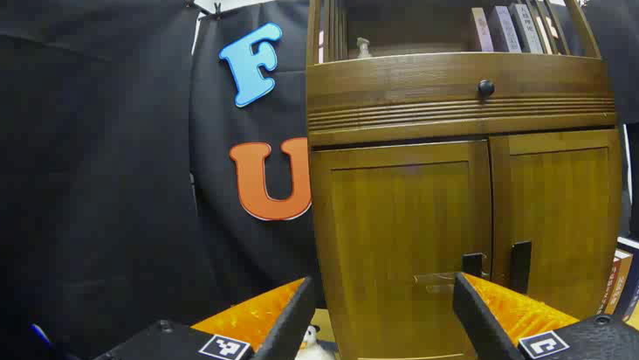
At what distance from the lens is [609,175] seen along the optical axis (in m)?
0.260

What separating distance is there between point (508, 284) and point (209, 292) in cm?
93.8

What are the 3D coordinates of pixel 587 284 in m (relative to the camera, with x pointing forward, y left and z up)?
(0.290, -0.451, -0.236)

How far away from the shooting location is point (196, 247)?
2.938ft

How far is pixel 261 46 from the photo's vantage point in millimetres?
918

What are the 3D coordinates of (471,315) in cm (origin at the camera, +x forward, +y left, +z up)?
(10.7, -6.8, -7.8)

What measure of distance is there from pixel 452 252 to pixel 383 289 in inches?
5.01

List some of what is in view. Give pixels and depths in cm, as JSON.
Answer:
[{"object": "round dark knob", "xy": [486, 89], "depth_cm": 32.0}]

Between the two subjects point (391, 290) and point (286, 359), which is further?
point (391, 290)

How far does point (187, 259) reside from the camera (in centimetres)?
84.7

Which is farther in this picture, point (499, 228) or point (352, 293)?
point (352, 293)

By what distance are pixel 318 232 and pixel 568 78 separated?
49.4 centimetres

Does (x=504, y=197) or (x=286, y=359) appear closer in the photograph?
(x=286, y=359)

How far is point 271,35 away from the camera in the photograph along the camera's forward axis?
35.96 inches

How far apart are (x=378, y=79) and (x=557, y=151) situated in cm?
30.4

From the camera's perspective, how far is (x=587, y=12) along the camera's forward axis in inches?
23.23

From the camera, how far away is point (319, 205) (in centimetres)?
41.1

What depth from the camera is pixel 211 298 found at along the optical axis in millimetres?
894
